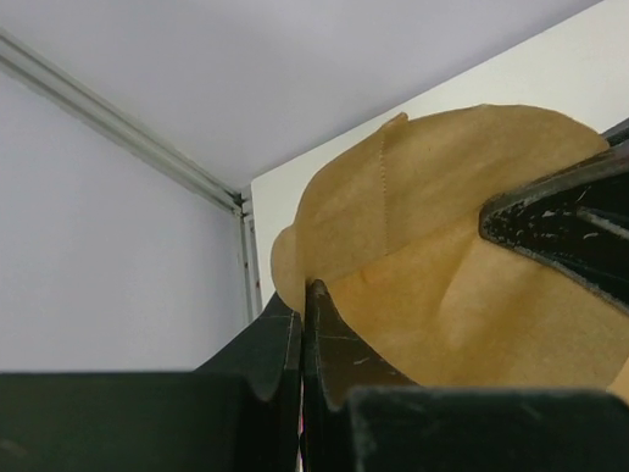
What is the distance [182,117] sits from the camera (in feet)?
2.26

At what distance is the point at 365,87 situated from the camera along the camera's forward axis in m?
0.69

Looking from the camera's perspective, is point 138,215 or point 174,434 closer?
point 174,434

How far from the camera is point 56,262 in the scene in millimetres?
514

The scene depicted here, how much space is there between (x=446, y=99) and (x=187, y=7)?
1.212 feet

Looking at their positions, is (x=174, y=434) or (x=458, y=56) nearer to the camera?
(x=174, y=434)

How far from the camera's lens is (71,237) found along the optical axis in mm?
543

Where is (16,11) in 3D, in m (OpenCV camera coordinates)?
(-0.334, -0.252, 0.515)

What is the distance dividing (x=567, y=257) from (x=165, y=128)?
0.65m

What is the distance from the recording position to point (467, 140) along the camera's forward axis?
14.2 centimetres

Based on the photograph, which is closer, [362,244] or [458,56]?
[362,244]

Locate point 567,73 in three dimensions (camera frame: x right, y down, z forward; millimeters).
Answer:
(317, -204, 600)

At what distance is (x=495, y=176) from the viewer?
145mm

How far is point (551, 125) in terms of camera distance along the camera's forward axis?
0.14m

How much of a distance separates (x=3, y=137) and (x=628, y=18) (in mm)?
749

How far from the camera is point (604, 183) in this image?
0.12 metres

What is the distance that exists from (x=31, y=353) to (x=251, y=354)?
0.46 m

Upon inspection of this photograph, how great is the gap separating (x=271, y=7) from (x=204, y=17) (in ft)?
0.27

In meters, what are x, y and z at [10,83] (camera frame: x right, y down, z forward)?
(-0.359, -0.180, 0.544)

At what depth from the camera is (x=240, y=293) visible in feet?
2.57

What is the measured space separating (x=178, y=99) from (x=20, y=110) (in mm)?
199

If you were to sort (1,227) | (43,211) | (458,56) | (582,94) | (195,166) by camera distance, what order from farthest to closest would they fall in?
(195,166) → (458,56) → (582,94) → (43,211) → (1,227)

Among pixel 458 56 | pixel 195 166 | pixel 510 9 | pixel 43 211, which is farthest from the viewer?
pixel 195 166
